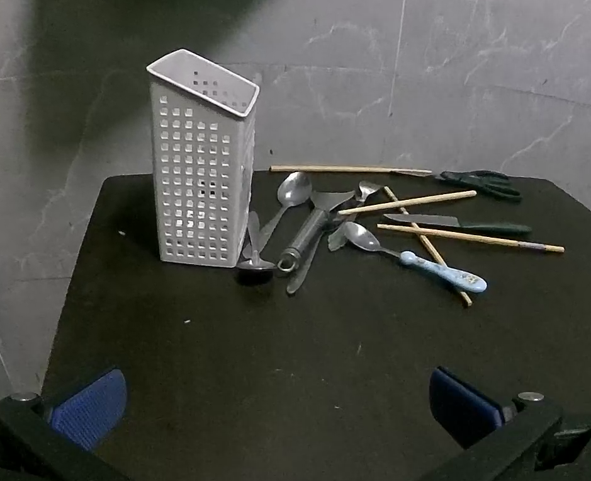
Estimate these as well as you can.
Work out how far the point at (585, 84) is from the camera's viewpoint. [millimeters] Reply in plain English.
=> The point at (585, 84) lies at roughly 661 mm from the camera.
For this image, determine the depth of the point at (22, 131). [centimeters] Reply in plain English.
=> In camera coordinates, the point at (22, 131) has a depth of 53 cm.
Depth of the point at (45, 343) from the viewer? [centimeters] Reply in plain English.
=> The distance between the lens and the point at (45, 343) is 70 cm.
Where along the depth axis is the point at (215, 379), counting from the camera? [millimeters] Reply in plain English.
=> Looking through the camera, the point at (215, 379) is about 308 mm away.
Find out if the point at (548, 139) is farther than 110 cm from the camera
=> no
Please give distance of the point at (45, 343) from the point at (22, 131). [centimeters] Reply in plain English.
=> Measured point to point, the point at (45, 343) and the point at (22, 131) are 37 cm apart.
